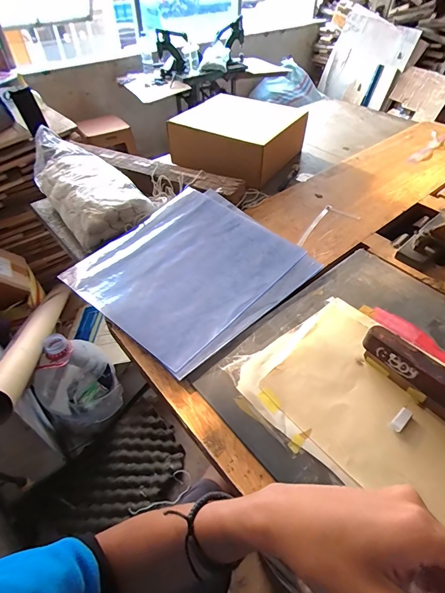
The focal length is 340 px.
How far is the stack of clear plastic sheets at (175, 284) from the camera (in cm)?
55.8
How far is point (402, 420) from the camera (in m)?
0.38
